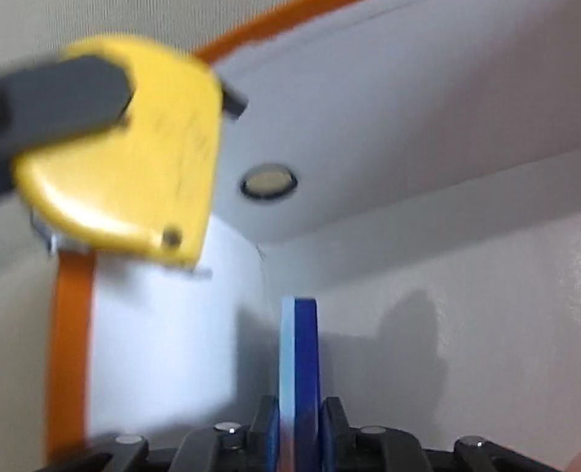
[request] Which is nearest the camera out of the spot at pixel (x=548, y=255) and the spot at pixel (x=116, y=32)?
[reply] the spot at pixel (x=548, y=255)
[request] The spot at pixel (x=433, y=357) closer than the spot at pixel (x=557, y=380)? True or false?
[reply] false
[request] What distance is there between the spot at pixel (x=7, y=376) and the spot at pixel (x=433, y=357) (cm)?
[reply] 36.4 cm
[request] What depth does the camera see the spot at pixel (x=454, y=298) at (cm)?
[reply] 16.2 cm
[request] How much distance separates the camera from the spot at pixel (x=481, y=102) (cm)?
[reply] 13.8 cm
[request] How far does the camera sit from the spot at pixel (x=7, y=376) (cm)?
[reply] 33.9 cm
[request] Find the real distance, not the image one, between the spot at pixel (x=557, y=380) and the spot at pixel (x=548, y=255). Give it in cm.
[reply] 4.6 cm
